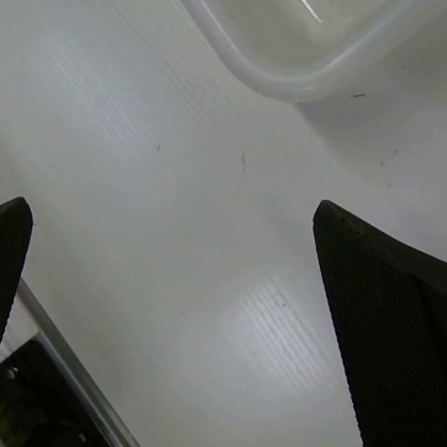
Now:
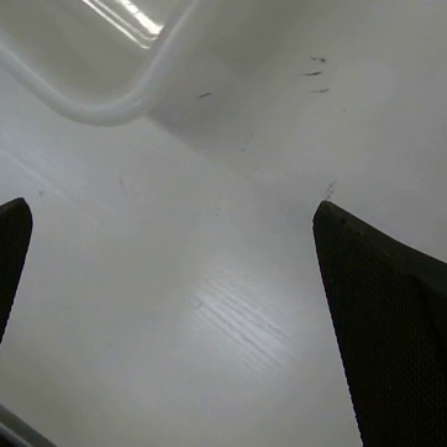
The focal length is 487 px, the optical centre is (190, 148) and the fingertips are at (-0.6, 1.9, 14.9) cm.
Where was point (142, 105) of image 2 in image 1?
[313, 92]
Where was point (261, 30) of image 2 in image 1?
[444, 44]
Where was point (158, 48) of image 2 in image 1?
[351, 42]
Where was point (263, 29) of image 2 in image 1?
out of view
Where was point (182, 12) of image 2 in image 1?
[387, 13]
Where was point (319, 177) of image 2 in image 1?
out of view
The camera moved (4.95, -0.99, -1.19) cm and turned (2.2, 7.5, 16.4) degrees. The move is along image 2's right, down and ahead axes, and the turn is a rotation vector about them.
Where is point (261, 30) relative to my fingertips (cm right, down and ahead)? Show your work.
In image 1: (444, 44)
Lens distortion: small
With the camera's turn undone = (444, 44) rotated by (-2.2, -7.5, -16.4) degrees = (333, 14)
Shift in x = 333 − 261 = 72 px
Pixels from centre = 333 − 190 = 143 px
Depth = (focal length × move right − pixels from centre × move ahead) ÷ shift = (487 × 4.95 − 143 × (-1.19)) ÷ 72 = (2410.65 − (-170.17)) ÷ 72 = 2580.82 ÷ 72 = 35.8 cm
Right of the camera = (x − centre x) × depth ÷ focal length = (261 − 190) × 35.8 ÷ 487 = 5.2 cm
Down from the camera = (y − centre y) × depth ÷ focal length = (30 − 148) × 35.8 ÷ 487 = -8.7 cm
Offset = (right, down, depth) − fingertips = (5.2, -8.7, 35.8) − (-0.6, 1.9, 14.9) = (5.8, -10.6, 20.9) cm
Between the fingers? no
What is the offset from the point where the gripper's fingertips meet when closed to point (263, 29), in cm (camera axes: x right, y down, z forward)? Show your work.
In image 1: out of view, so can't triangulate
Depth ≈ 35.2 cm
Right of the camera = (x − centre x) × depth ÷ focal length = (263 − 190) × 35.2 ÷ 487 = 5.3 cm
Down from the camera = (y − centre y) × depth ÷ focal length = (29 − 148) × 35.2 ÷ 487 = -8.6 cm
Offset = (right, down, depth) − fingertips = (5.3, -8.6, 35.2) − (-0.6, 1.9, 14.9) = (5.9, -10.5, 20.3) cm
Between the fingers? no
